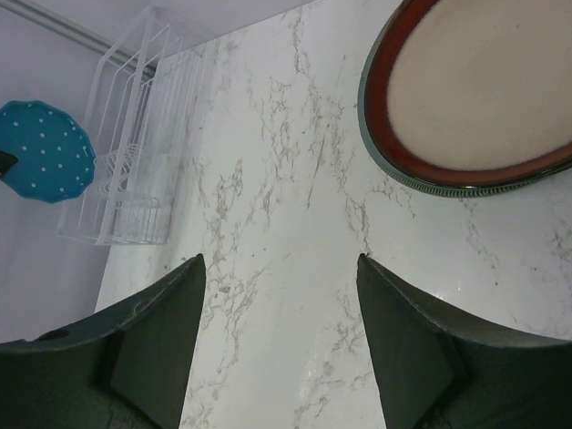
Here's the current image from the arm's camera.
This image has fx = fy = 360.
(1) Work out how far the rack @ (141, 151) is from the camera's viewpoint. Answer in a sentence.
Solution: In camera coordinates, the rack @ (141, 151) has a depth of 79.2 cm.
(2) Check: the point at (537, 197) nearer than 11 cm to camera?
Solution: No.
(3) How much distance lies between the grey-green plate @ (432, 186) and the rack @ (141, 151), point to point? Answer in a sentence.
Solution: The distance from the grey-green plate @ (432, 186) to the rack @ (141, 151) is 69.3 cm.
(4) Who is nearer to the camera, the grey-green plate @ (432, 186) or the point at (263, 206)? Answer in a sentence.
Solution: Of the grey-green plate @ (432, 186) and the point at (263, 206), the one in front from the camera's view is the grey-green plate @ (432, 186).
